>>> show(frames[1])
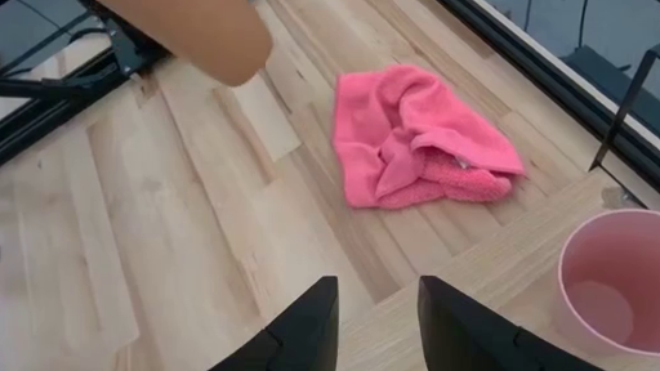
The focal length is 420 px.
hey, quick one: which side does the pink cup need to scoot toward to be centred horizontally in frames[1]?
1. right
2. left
2. left
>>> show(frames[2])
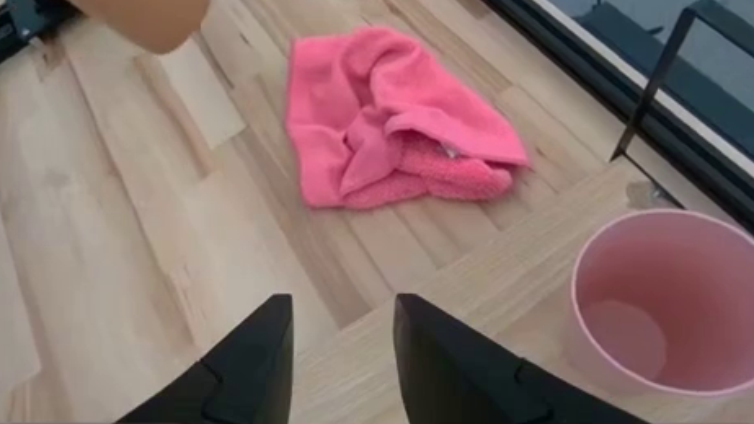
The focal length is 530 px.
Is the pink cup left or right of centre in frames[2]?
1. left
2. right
2. right
